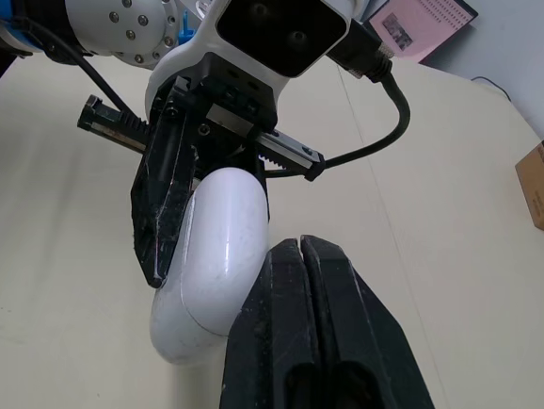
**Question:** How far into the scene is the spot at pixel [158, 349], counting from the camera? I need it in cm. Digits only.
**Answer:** 8.6

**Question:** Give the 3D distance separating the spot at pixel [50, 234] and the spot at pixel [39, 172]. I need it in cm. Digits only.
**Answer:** 5.9

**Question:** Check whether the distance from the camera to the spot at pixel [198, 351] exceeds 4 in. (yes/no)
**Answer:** No

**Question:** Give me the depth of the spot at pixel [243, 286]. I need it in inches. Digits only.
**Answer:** 3.1

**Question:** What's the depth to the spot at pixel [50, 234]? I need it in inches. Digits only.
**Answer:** 9.9

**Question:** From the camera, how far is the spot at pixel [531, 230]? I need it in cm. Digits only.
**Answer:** 46.8

